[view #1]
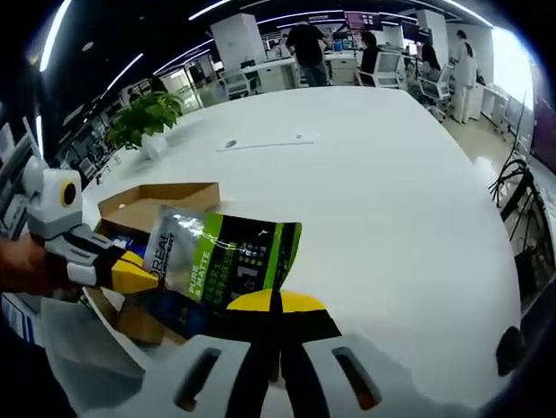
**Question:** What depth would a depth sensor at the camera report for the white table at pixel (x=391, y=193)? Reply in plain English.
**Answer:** Roughly 28.9 cm.

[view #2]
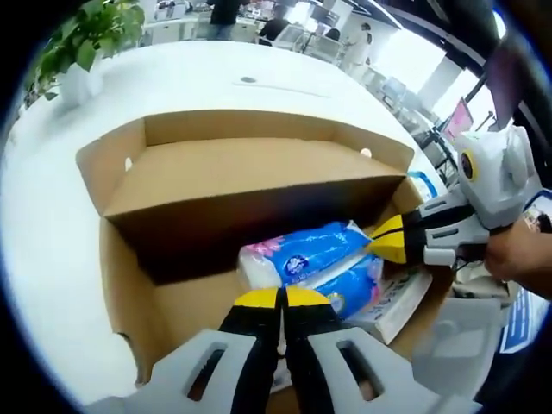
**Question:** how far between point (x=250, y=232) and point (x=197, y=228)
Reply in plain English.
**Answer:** Close to 4.7 cm.

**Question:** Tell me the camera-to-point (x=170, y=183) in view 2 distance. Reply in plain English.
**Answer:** Somewhere near 10.0 cm.

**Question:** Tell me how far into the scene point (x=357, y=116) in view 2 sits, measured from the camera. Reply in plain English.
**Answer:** Depth: 46.2 cm.

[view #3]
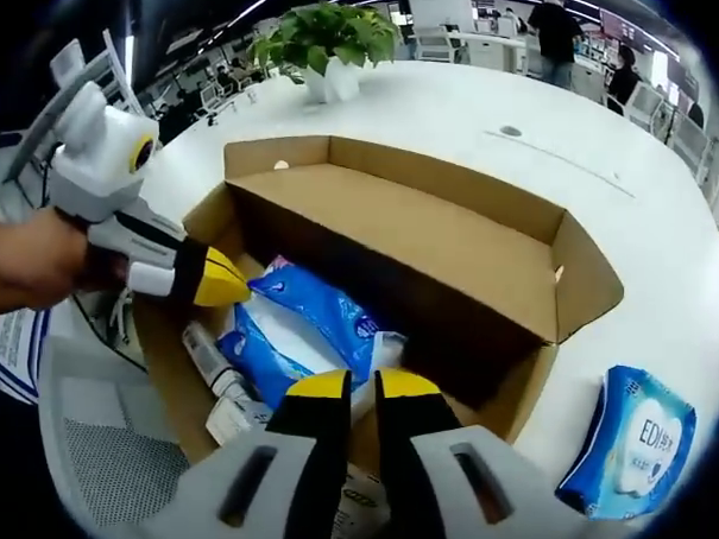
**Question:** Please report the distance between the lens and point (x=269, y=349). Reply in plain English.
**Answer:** Roughly 14.6 cm from the viewpoint.

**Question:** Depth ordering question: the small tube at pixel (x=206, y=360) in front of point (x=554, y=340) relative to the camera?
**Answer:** no

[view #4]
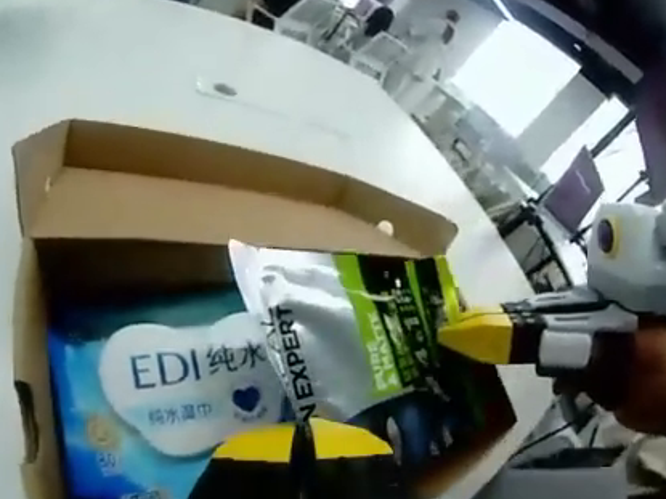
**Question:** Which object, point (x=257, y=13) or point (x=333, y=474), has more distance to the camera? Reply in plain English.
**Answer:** Point (x=257, y=13), it's more distant.

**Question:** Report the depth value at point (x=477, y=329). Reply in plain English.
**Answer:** 18.4 cm from the camera.

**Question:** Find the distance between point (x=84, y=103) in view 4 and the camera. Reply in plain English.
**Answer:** About 28.1 cm from the camera.

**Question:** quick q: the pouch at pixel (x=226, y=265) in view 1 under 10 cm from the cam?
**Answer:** no

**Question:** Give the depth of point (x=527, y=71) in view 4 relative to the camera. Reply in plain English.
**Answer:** Roughly 407.5 cm.

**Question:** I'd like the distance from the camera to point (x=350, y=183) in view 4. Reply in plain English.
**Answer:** 38.6 cm.

